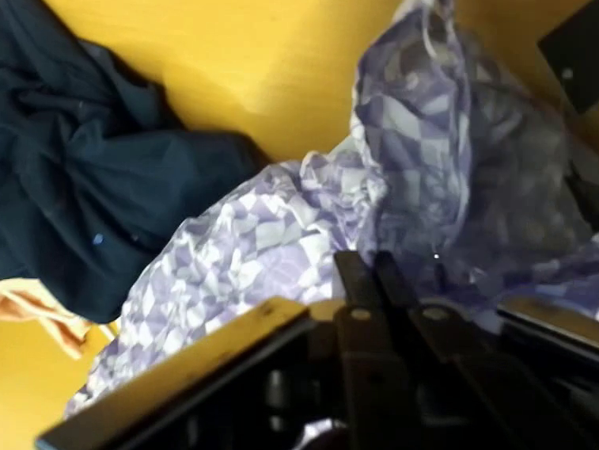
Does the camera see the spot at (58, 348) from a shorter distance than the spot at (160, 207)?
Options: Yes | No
No
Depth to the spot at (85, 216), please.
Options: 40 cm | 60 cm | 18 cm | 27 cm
40 cm
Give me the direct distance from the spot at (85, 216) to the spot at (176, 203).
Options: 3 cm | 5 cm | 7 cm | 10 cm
7 cm
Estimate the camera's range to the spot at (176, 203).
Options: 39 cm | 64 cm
39 cm
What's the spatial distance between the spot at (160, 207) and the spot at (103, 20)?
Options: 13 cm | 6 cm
13 cm
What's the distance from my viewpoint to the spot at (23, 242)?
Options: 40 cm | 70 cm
40 cm
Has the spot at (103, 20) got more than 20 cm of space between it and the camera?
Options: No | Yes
Yes
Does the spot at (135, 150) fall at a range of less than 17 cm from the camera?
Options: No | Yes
No
